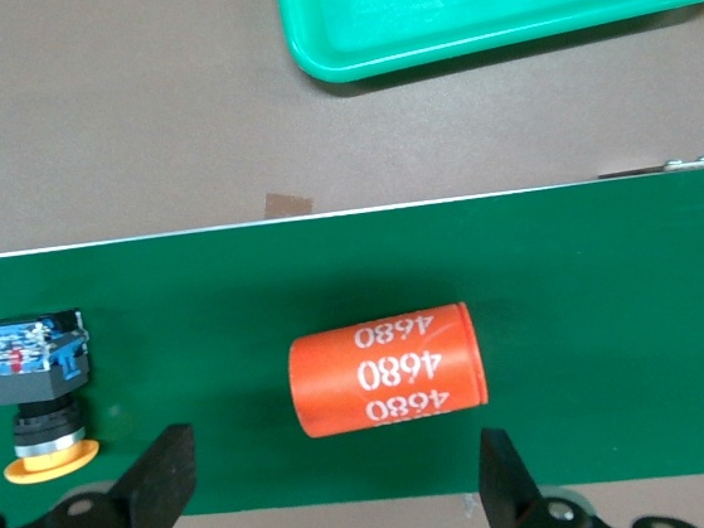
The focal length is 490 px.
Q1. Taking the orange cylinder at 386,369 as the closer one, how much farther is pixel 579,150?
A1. 96 millimeters

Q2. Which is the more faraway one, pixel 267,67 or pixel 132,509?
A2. pixel 267,67

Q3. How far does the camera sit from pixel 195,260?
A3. 241 millimeters

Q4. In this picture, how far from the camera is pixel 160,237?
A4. 241 millimeters

